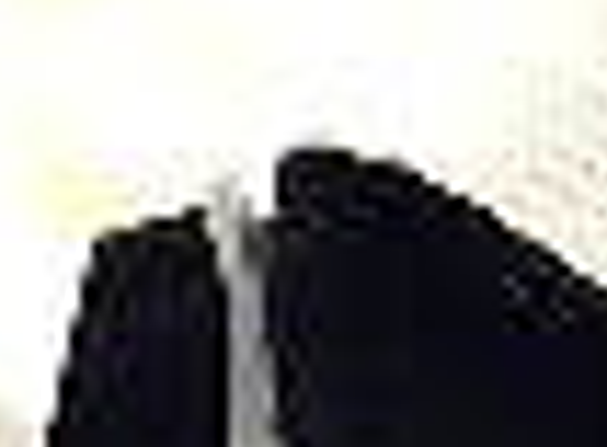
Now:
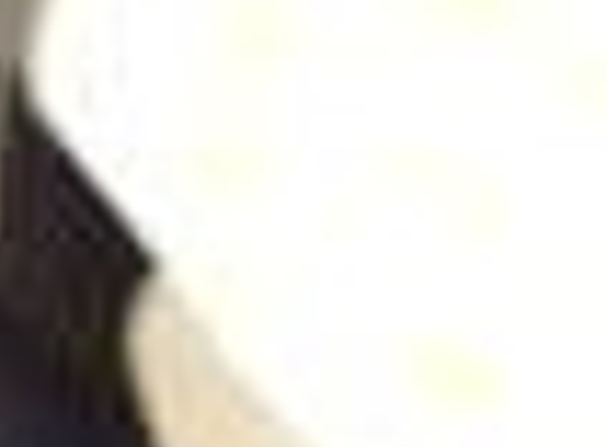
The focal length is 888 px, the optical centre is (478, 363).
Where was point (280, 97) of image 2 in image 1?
out of view
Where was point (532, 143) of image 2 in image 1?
out of view
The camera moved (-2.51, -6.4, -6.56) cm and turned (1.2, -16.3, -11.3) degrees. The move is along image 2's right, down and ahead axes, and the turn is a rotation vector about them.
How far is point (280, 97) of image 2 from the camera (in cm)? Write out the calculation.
Match in image 1: out of view, so can't triangulate
Estimated depth: about 43.0 cm
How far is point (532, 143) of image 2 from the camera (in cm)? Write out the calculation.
Match in image 1: out of view, so can't triangulate
Estimated depth: about 31.9 cm
